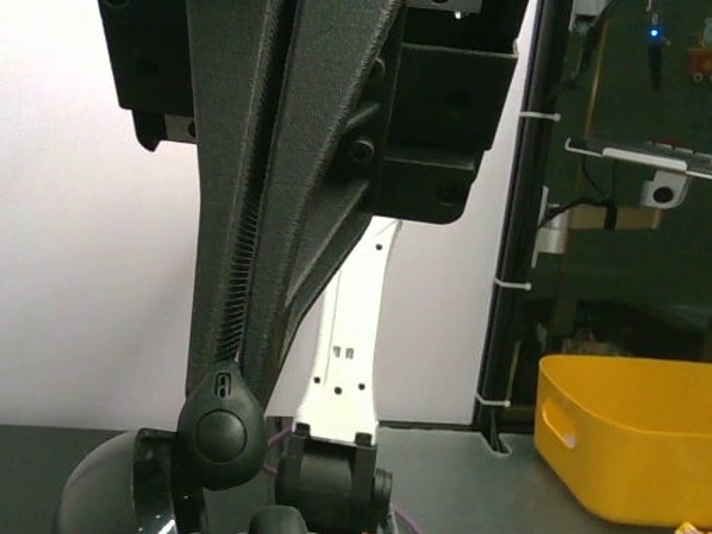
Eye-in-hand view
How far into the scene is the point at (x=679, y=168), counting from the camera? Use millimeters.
Approx. 677 mm.

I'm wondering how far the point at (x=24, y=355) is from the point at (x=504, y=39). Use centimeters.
Approx. 76.4 cm.

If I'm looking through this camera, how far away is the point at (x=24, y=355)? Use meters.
Approx. 0.734 m.

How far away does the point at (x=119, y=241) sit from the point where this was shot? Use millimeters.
Approx. 724 mm.

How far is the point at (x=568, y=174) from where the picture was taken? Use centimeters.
Approx. 78.7 cm.

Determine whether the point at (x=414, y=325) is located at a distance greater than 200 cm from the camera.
No.

